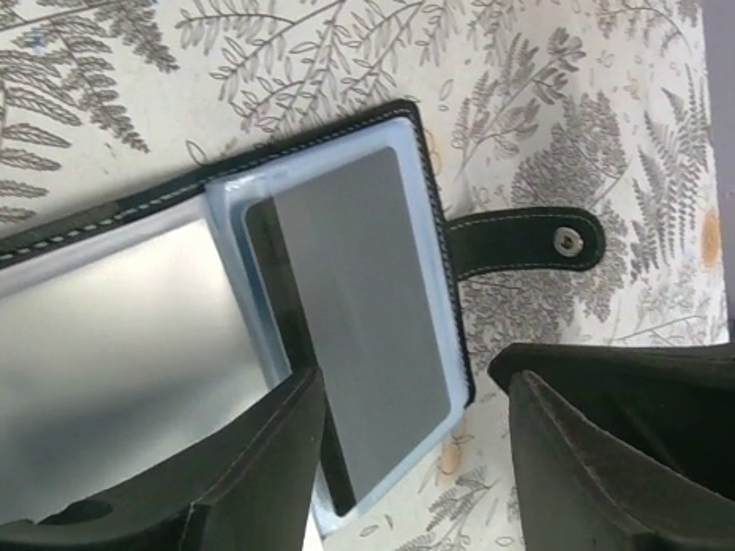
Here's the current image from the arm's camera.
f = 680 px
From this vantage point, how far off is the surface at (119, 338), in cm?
13.6 cm.
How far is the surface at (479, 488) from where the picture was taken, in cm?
24.7 cm.
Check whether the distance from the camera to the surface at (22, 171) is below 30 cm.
Yes.
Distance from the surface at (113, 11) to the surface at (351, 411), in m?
0.107 m.
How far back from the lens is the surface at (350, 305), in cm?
17.7 cm.
